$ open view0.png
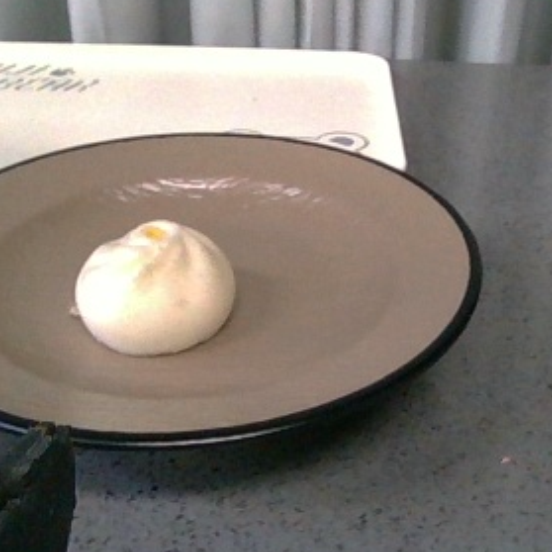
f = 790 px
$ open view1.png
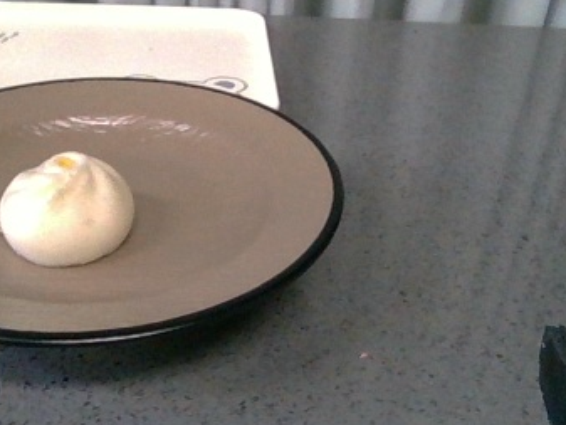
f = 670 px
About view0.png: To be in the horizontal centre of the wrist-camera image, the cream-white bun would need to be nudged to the right.
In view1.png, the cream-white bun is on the left.
